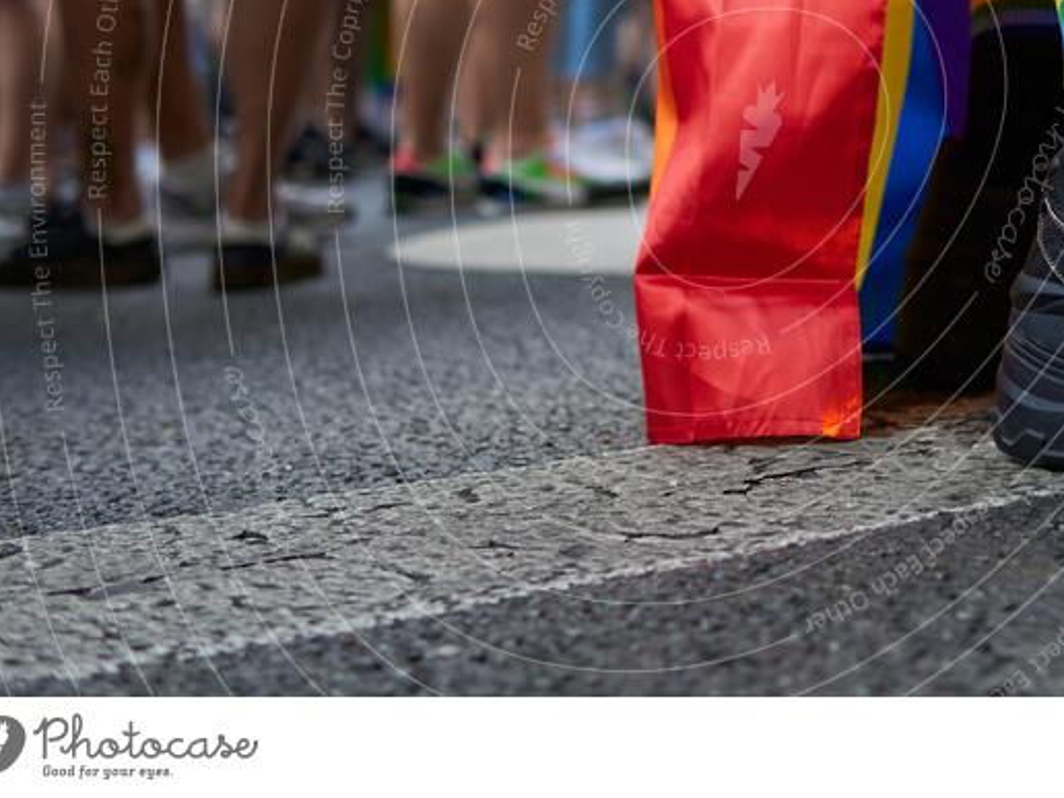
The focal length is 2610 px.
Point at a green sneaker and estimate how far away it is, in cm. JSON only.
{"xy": [535, 182], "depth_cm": 334.3}
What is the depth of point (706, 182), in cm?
152.6
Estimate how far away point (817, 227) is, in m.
1.539
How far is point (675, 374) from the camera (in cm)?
153.3
